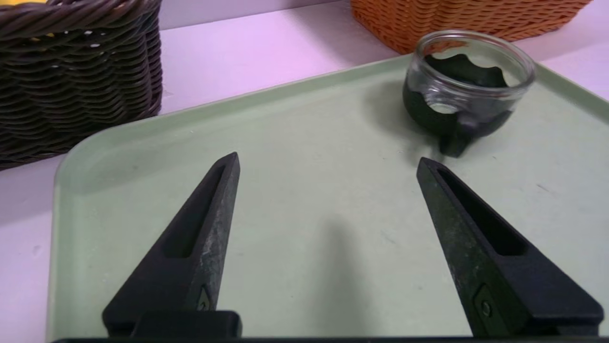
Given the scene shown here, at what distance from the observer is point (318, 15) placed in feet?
1.184

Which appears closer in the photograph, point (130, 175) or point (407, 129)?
point (130, 175)

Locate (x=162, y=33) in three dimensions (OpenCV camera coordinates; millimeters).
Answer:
(-146, -143, 322)

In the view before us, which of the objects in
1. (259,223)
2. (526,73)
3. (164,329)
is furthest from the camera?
(526,73)

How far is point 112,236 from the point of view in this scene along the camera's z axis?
0.167 meters

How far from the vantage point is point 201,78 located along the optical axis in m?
0.270

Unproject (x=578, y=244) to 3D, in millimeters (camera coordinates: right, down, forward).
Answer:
(158, 42, 173)

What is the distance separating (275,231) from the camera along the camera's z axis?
17.3cm

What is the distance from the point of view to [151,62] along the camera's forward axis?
19.3 cm

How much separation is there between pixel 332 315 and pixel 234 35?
0.290m

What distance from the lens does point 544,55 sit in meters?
0.317

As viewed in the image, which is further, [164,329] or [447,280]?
[447,280]

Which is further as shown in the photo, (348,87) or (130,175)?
(348,87)

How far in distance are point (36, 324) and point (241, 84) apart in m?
0.205

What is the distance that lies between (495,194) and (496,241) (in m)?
0.132

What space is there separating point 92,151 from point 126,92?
0.155 feet

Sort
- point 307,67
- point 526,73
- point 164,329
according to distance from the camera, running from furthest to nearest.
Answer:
point 307,67 > point 526,73 > point 164,329

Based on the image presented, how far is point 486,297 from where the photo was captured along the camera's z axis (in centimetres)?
7.6

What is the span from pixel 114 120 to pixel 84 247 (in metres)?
0.084

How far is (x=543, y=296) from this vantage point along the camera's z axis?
65 mm

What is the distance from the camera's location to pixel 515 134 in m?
0.230

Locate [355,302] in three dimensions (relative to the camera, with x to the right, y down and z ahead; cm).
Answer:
(2.6, 6.5, 14.9)

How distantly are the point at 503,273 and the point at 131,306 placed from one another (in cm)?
8.2
